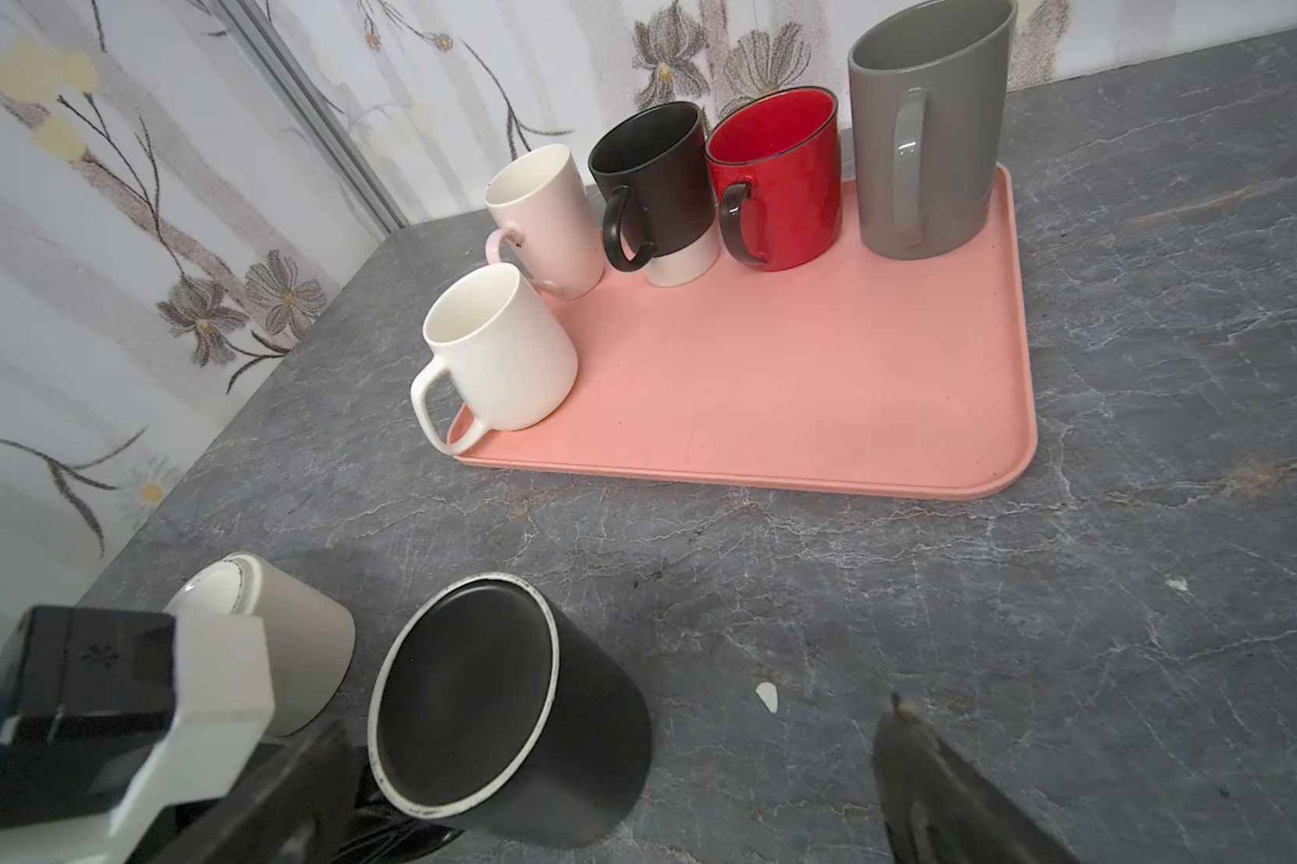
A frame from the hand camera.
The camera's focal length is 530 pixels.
If this image had been mistakenly mirrored left-to-right, on which side of the white mug @ (495, 338) would the grey mug @ (910, 102) appear, left or right?

Left.

Compared with panning left, does panning the camera right carry more or less chance of the grey mug @ (910, 102) blocking the middle of the view?

More.

Viewed upside down, would the white mug @ (495, 338) look lower in the photo than the grey mug @ (910, 102)?

No.

